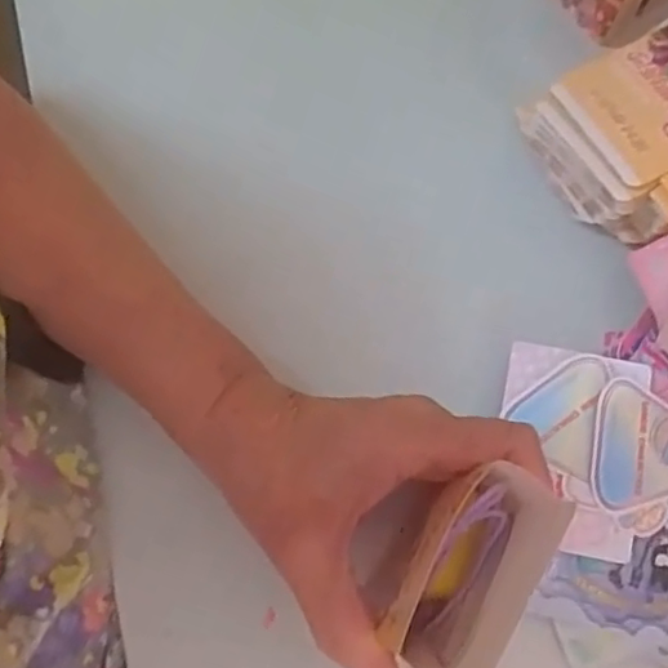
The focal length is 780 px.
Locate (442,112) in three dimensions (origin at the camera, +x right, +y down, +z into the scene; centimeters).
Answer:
(6.3, -12.5, 44.5)

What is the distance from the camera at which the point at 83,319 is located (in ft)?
1.018

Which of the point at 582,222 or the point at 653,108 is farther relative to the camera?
the point at 582,222

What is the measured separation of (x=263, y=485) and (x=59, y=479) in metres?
0.086

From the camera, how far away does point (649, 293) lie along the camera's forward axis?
1.128 ft

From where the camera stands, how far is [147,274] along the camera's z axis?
31.6 centimetres

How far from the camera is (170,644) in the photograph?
1.051ft

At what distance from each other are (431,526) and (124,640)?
15.0cm

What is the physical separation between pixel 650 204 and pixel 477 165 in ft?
0.375

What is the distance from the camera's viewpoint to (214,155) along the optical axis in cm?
58.5

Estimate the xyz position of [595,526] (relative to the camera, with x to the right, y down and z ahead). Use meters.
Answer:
(0.110, 0.081, 0.319)

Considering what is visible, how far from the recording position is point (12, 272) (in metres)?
0.306

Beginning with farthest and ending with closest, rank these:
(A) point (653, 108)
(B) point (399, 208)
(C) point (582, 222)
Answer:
(B) point (399, 208) → (C) point (582, 222) → (A) point (653, 108)

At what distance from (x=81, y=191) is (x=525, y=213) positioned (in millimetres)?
220

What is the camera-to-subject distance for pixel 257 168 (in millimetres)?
566

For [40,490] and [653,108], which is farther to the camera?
[653,108]

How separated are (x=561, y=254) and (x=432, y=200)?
0.098 meters

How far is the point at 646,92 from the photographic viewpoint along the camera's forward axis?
1.124ft

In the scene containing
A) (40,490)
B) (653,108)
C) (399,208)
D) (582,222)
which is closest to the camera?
(40,490)

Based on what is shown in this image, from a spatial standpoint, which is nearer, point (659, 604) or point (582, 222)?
point (659, 604)

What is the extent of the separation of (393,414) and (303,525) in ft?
0.163

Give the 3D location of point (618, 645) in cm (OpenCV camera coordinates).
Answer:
(11.7, 12.8, 30.9)

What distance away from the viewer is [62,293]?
0.308 metres
